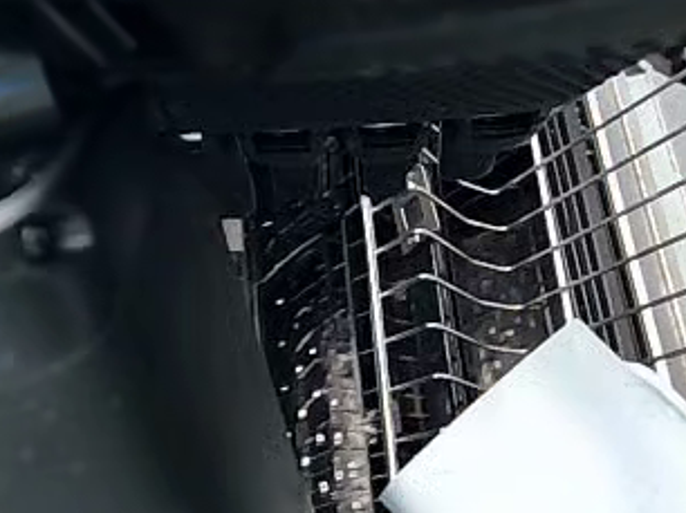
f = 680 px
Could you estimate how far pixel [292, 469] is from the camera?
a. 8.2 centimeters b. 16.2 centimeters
a
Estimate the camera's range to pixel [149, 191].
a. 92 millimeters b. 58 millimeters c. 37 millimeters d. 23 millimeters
b
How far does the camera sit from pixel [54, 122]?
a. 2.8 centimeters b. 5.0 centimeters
b
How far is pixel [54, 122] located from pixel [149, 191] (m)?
0.010 meters
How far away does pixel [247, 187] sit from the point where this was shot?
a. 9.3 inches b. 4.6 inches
b
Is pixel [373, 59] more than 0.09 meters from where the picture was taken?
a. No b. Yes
a
